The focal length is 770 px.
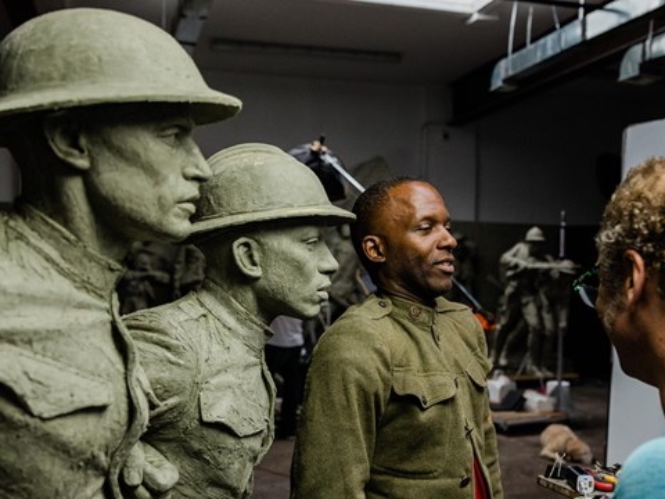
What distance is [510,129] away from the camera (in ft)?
35.0

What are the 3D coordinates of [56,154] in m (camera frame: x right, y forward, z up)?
(-0.44, 1.24, 0.15)

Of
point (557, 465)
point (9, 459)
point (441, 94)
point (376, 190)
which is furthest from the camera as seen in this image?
point (441, 94)

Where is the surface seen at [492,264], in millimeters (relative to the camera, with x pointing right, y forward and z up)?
(2232, 10636, -203)

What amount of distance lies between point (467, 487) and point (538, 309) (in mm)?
6915

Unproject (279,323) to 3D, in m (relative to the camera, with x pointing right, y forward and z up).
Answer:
(-0.41, 5.93, -0.57)

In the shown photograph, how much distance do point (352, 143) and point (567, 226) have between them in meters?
3.49

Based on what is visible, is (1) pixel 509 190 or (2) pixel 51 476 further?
(1) pixel 509 190

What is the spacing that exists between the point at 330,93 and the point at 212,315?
27.5 ft

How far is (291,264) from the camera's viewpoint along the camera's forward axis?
5.93 ft

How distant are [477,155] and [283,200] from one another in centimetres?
901

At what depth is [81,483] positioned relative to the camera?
124 cm

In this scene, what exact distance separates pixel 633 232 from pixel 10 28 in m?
7.41

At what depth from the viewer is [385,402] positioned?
2.02 meters

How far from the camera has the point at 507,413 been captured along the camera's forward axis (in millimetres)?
7063

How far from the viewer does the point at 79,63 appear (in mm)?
1214

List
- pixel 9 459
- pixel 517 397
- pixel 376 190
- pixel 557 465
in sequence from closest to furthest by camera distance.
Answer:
1. pixel 9 459
2. pixel 376 190
3. pixel 557 465
4. pixel 517 397

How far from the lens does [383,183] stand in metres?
2.32

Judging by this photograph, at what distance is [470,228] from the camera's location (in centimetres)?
1037

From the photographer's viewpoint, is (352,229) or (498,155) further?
(498,155)

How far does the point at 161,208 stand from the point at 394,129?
9044 mm

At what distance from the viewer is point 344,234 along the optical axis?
8847mm

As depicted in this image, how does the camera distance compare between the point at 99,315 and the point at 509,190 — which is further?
the point at 509,190
